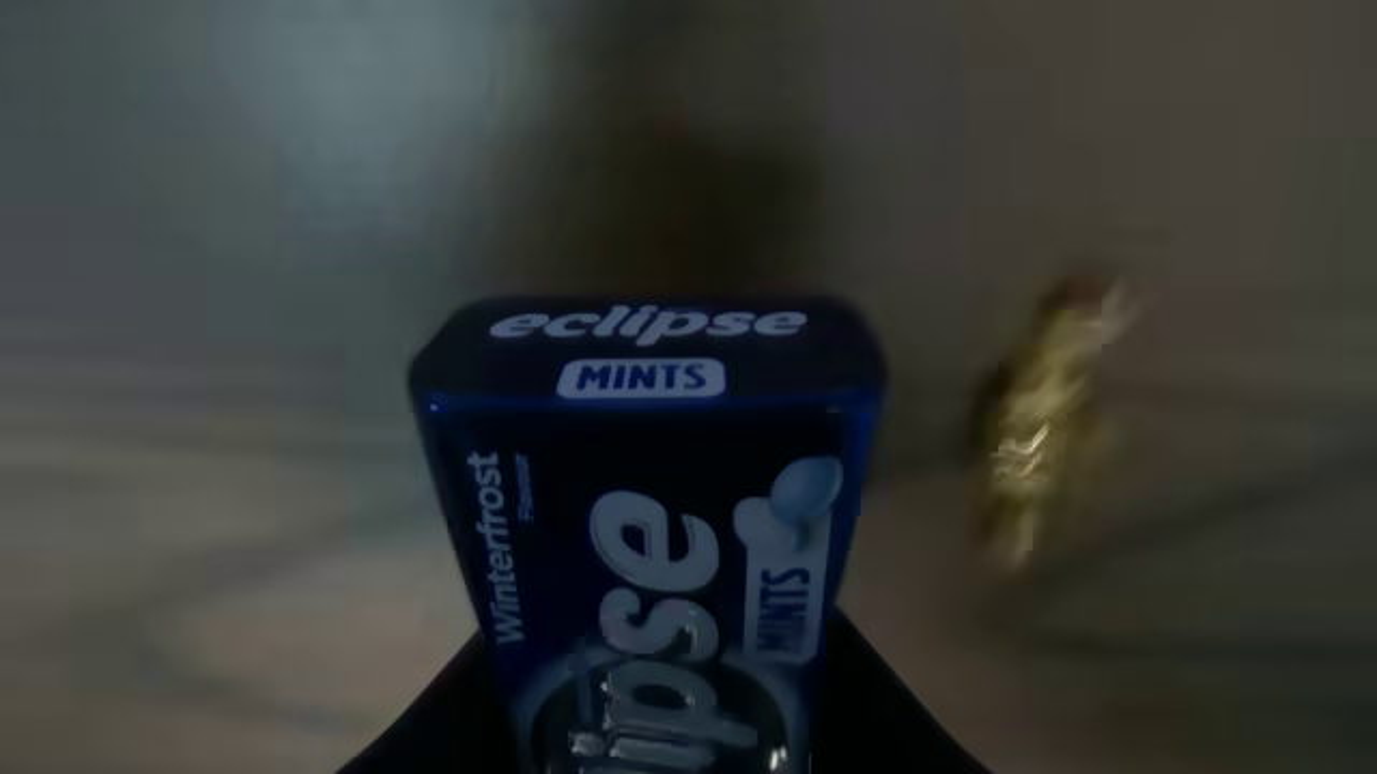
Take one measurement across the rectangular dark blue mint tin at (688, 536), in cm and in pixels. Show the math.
Physical size ≈ 3.4 cm
Edges: (450, 536), (850, 536)
Size in the image = 850 − 450 = 400 px
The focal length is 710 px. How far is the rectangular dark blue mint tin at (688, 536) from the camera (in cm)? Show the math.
Distance = focal length × physical size ÷ size in the image = 710 × 3.4 ÷ 400 = 6.0 cm
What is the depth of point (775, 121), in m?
0.114
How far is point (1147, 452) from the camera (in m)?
0.145
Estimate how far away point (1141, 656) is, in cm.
16.7
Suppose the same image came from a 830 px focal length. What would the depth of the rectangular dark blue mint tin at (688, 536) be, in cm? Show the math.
Distance = focal length × physical size ÷ size in the image = 830 × 3.4 ÷ 400 = 7.1 cm
